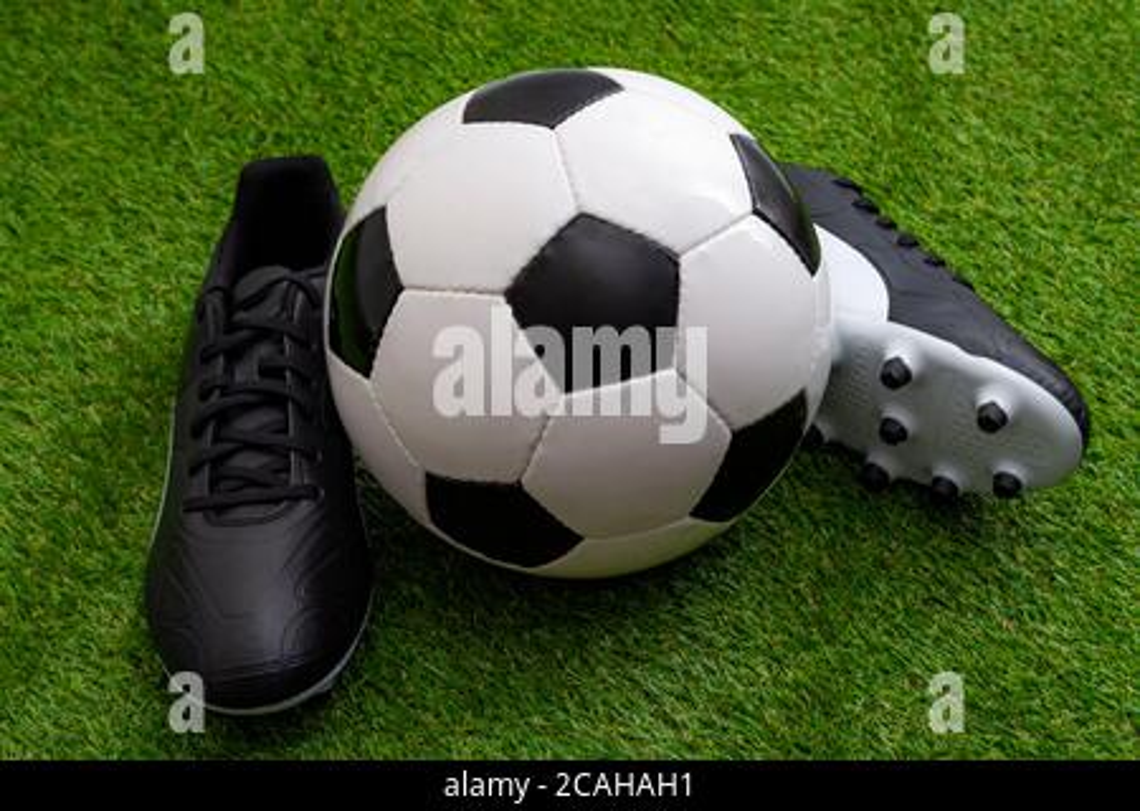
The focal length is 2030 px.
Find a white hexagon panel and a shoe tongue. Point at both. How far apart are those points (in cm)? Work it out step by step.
White hexagon panel: pixel (751, 320), depth ~ 83.7 cm
Shoe tongue: pixel (249, 371), depth ~ 96.9 cm
Gap across the image ~ 22.8 cm
Depth gap = 96.9 - 83.7 = 13.2 cm
Total distance = sqrt(gap across the image**2 + depth gap**2) = sqrt(22.8**2 + 13.2**2) = 26.3 cm
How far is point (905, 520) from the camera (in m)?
0.966
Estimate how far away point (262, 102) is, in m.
1.144
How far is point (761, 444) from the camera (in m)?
0.861
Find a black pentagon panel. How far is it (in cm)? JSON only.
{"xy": [599, 297], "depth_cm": 81.6}
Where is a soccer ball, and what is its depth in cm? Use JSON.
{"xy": [556, 272], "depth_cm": 81.8}
